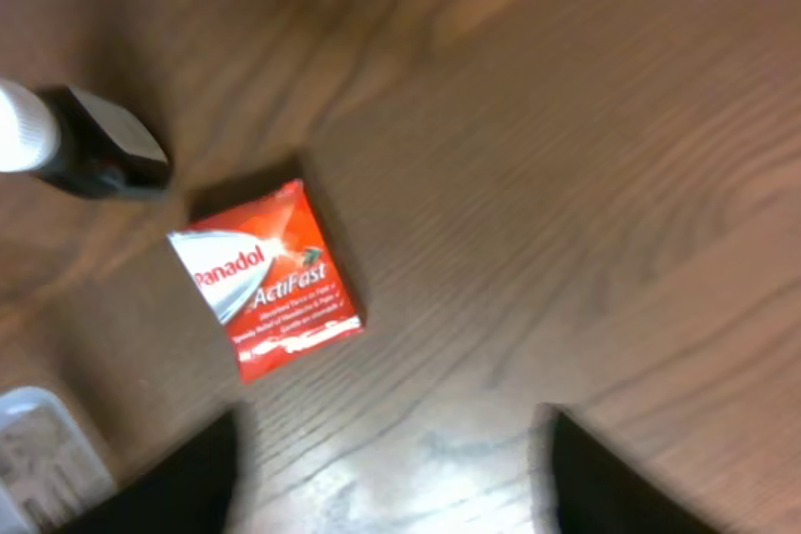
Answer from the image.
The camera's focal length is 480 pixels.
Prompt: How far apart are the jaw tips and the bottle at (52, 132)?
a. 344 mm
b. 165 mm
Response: b

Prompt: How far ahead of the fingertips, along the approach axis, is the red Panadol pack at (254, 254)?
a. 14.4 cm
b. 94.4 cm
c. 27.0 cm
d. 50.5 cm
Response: a

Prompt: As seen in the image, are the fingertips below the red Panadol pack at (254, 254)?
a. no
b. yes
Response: b

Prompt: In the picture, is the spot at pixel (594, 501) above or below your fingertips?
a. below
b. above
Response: a

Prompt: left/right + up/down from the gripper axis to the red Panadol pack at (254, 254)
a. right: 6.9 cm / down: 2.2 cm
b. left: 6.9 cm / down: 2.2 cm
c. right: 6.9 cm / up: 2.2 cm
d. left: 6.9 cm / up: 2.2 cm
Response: b

